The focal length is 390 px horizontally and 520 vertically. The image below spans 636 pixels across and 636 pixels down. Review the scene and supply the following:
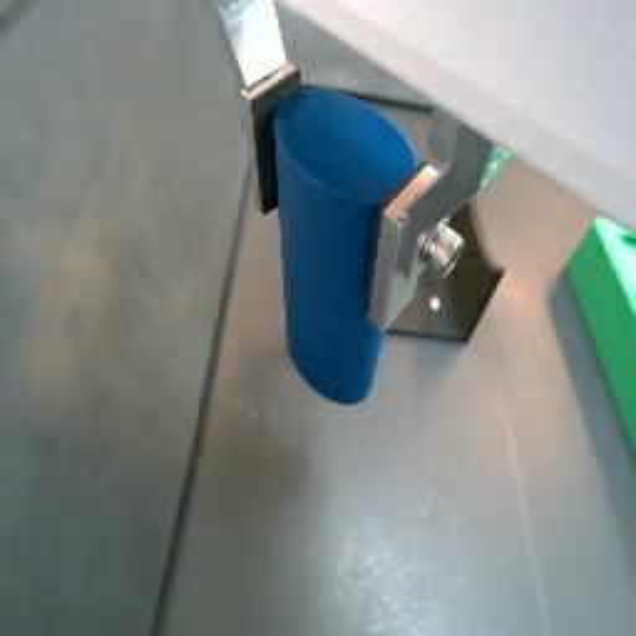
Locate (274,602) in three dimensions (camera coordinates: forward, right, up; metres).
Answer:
(0.247, -0.023, -0.137)

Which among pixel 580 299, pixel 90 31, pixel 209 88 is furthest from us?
pixel 209 88

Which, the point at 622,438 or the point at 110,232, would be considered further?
the point at 622,438

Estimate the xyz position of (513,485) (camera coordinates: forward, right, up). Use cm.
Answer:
(29.5, 15.5, -9.7)

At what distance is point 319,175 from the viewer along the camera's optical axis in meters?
0.117

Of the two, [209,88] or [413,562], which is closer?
[413,562]

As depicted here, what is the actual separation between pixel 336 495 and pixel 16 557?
189 millimetres

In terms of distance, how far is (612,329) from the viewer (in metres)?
0.343

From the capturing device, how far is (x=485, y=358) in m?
0.347

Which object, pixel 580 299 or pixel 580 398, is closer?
pixel 580 398

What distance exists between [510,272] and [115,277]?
0.368 meters

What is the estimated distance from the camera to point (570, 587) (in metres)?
0.264

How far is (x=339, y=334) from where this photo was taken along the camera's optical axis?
15.6 cm

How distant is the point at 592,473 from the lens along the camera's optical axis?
11.98 inches

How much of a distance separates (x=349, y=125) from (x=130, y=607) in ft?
0.751

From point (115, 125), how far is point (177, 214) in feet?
0.225

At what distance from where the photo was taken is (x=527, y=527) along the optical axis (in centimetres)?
28.1

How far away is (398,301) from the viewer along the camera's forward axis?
0.438 feet

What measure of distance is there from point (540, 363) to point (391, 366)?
0.458ft

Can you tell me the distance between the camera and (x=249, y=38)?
0.406 ft

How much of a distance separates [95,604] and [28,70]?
0.262 m

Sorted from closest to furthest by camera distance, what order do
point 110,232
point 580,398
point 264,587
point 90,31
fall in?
point 264,587
point 110,232
point 90,31
point 580,398

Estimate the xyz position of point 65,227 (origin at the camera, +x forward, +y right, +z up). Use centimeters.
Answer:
(25.3, -16.1, 4.5)
